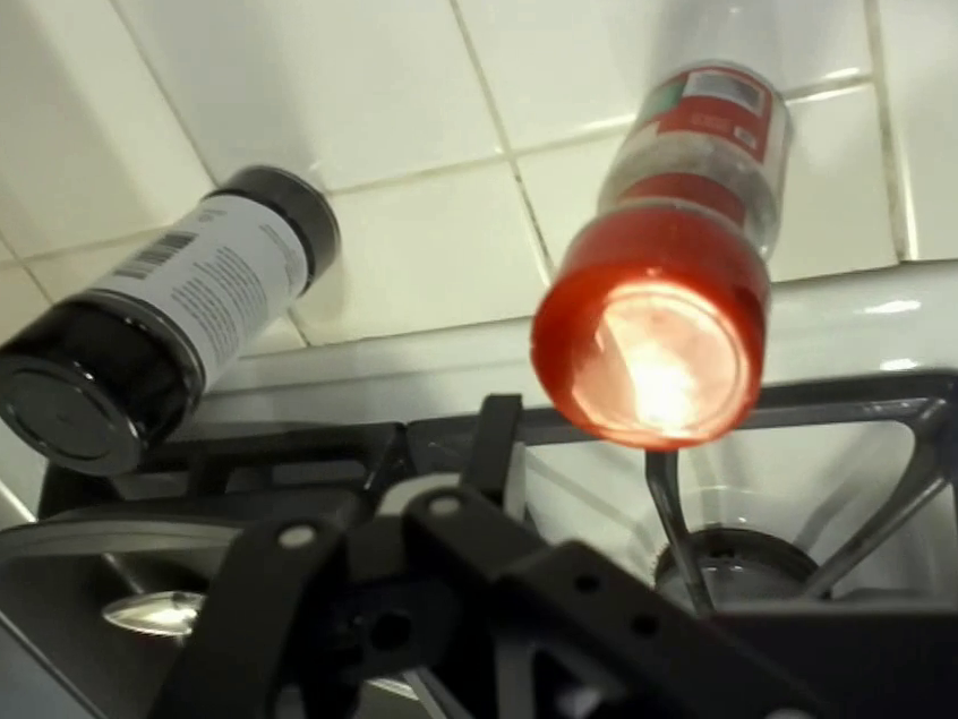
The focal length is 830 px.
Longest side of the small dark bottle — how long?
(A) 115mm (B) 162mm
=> (A)
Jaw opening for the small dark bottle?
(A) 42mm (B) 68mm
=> (A)
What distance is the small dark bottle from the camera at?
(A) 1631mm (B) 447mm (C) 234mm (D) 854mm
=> (C)
